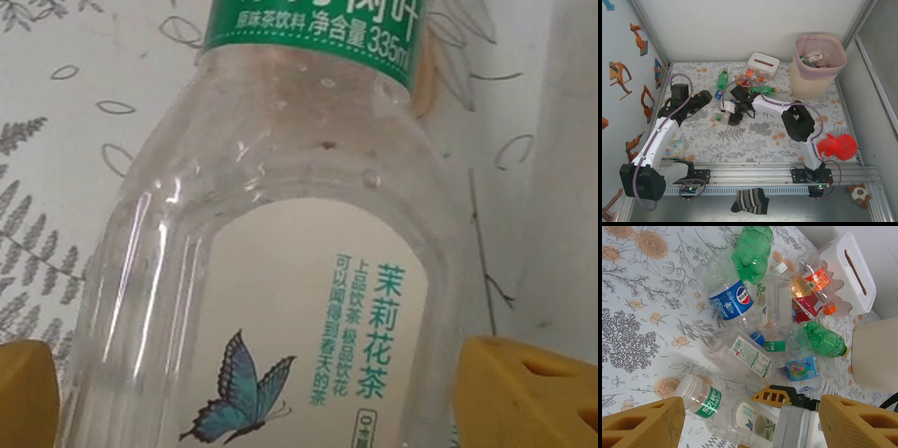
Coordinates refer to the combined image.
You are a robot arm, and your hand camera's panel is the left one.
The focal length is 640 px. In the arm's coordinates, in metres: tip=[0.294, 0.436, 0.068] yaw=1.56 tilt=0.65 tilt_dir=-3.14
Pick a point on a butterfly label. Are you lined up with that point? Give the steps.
Butterfly label: at (281, 239)
Where the gripper would land if lowered straight down: (255, 371)
Error right in the image ≈ 0.004 m
Error up in the image ≈ 0.018 m
Image right, in the arm's axes = (cos(yaw), sin(yaw)) = (cos(1.56), sin(1.56)) = (0.011, 1.000)
Image up, in the arm's axes = (-sin(yaw), cos(yaw)) = (-1.000, 0.011)
Move = error right × image right + error up × image up = 0.004 × (0.011, 1.000) + 0.018 × (-1.000, 0.011) = (-0.018, 0.004) m
Target = tip + move = (0.294, 0.436) + (-0.018, 0.004) = (0.276, 0.440) m
Distance to move = √((-0.018)² + 0.004²) = 0.018 m
Lined up (within 0.02 m)? 0.018 < 0.02, so yes
